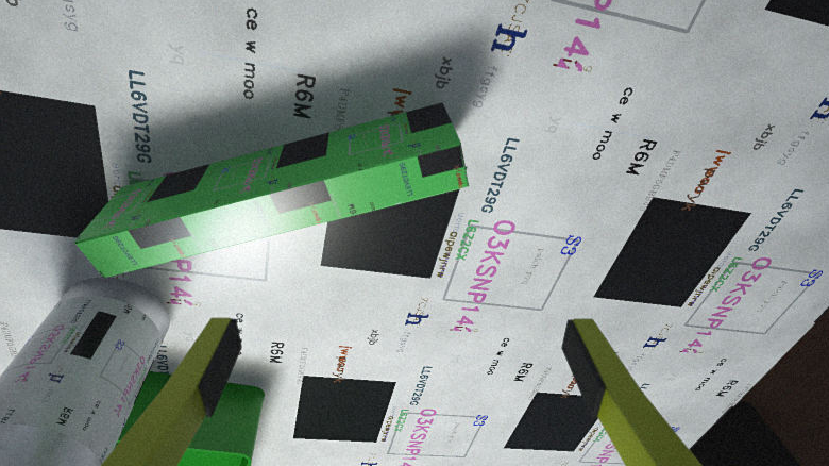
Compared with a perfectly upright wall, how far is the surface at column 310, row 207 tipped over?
about 90 deg

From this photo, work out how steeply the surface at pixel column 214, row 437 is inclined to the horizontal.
about 90 deg

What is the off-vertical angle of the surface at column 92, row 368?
about 0 deg

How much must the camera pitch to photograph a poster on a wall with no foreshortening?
about 54 deg

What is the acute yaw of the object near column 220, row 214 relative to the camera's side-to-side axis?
about 13 deg

